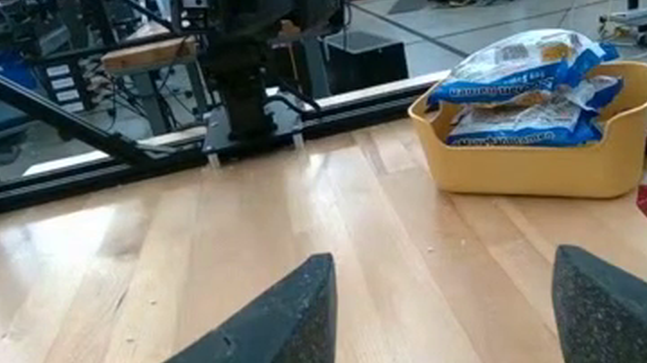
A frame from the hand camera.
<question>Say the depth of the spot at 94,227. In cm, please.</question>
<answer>62.6 centimeters</answer>
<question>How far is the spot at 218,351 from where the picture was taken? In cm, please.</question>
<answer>6.9 centimeters</answer>
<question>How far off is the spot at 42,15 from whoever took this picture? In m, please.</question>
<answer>2.147 meters</answer>
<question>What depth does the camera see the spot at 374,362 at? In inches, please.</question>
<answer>13.6 inches</answer>
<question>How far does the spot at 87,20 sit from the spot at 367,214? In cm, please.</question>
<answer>186.6 centimeters</answer>
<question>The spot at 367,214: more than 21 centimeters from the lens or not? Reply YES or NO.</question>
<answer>YES</answer>
